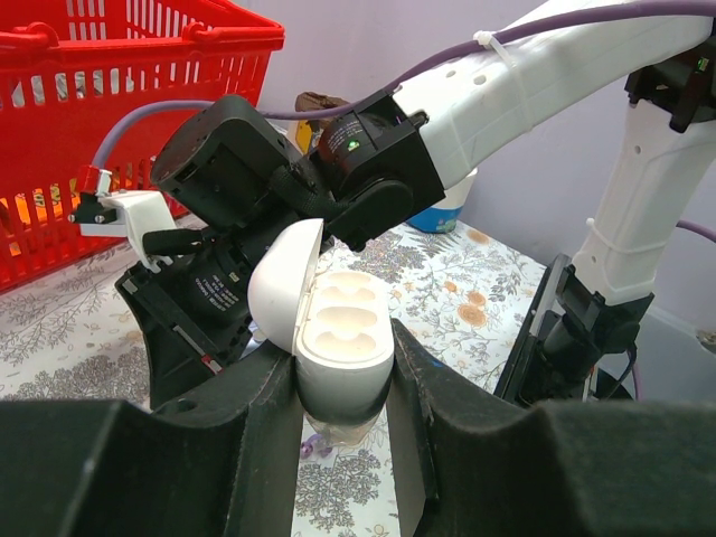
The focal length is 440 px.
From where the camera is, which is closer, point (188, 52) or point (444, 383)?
point (444, 383)

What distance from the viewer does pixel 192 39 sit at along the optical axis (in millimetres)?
411

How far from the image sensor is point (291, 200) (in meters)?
0.269

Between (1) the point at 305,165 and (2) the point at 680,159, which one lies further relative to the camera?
(2) the point at 680,159

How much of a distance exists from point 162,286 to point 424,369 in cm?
24.3

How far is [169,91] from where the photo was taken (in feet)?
1.439

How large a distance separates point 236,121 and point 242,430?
21.2 centimetres

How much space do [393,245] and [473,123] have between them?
408 mm

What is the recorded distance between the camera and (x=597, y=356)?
0.494m

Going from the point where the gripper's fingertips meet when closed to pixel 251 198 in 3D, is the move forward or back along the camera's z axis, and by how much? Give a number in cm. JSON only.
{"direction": "forward", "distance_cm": 11.5}

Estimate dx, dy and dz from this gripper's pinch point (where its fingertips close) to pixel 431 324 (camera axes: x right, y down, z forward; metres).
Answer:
(0.104, 0.048, 0.400)

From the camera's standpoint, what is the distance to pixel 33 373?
369 mm

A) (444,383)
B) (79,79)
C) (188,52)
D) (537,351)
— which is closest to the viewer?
(444,383)

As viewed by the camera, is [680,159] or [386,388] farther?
[680,159]

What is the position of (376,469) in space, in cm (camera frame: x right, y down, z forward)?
(2.4, 17.2, 38.2)

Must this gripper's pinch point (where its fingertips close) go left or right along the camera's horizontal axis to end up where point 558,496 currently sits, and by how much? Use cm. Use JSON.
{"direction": "right", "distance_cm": 1.7}

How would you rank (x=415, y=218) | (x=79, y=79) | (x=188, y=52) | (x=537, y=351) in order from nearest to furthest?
(x=79, y=79) < (x=188, y=52) < (x=537, y=351) < (x=415, y=218)

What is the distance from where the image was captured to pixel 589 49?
254mm

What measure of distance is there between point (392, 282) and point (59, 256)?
0.387 meters

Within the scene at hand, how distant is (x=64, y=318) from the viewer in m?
0.419

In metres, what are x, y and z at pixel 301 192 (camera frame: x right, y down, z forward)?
(-0.029, -0.048, 0.267)

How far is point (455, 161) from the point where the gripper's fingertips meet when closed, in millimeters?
165

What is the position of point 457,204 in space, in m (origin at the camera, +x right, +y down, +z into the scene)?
(0.173, -0.110, 0.704)

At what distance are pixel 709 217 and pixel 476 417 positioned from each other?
0.770 meters

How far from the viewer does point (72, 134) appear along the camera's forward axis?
37.9 centimetres

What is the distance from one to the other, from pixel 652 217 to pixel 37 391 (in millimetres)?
538

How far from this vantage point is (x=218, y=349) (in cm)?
30.6
